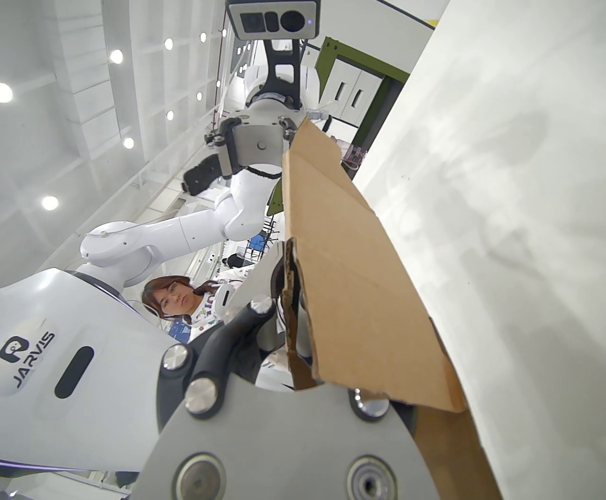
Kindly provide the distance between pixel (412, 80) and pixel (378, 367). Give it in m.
The Euclidean distance from pixel (412, 80) to pixel (378, 367) measures 0.501 meters.
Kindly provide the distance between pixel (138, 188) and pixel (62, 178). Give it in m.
The Euclidean distance from pixel (138, 188) to pixel (62, 178) measures 1.433 meters.
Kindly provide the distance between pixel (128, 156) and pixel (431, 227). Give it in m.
The Euclidean distance from pixel (128, 156) to pixel (431, 227) measures 5.860 meters.
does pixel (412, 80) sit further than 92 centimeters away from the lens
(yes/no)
No
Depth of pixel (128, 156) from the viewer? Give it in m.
The depth of pixel (128, 156) is 4.499 meters.
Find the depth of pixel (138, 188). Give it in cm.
Looking through the camera, pixel (138, 188) is about 486.6 centimeters away.
